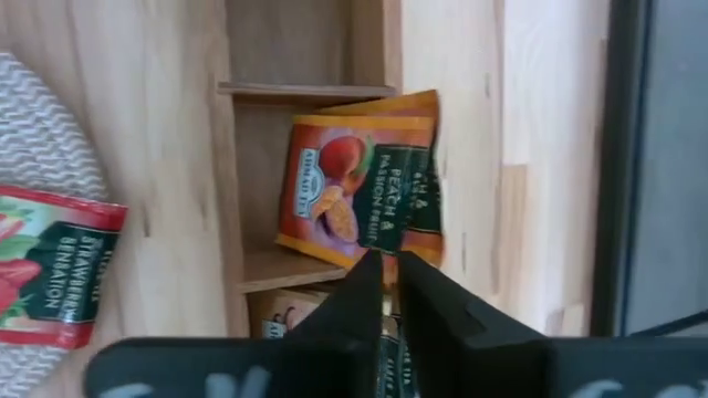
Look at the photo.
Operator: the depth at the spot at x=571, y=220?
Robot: 10.7in.
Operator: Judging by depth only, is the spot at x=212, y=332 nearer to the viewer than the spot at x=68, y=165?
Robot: Nope.
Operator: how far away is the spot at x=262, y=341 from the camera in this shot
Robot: 1.4in.
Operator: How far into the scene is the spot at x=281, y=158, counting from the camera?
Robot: 7.2in.
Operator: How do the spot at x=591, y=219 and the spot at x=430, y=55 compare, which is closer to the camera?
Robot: The spot at x=430, y=55.
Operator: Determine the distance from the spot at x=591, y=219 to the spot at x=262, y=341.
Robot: 12.2in.
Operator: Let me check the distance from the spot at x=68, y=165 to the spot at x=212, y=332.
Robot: 4.1in.
